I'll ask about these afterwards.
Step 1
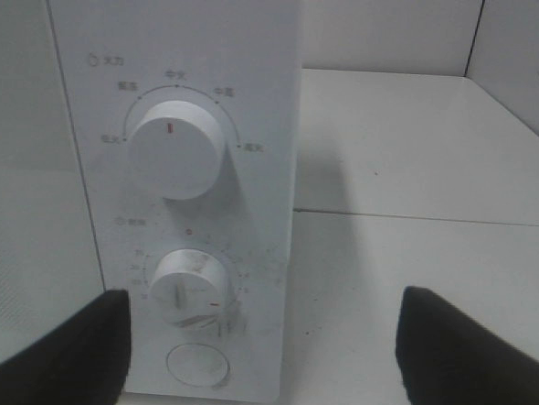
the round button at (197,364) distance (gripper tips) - 157 mm
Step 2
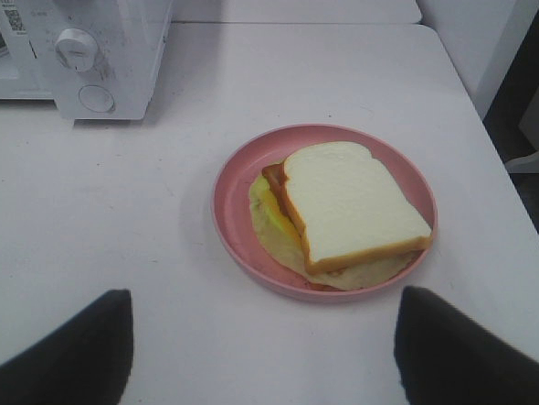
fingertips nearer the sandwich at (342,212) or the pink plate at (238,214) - the sandwich
